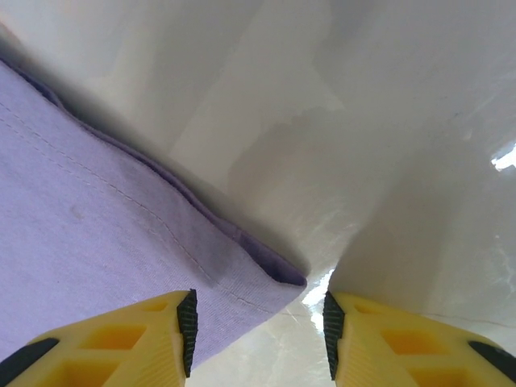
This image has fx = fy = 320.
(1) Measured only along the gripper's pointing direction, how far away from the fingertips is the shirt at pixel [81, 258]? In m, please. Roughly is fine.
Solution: 0.03 metres.
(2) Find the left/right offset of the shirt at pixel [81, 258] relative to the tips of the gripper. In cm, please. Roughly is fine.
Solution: Left by 7 centimetres.
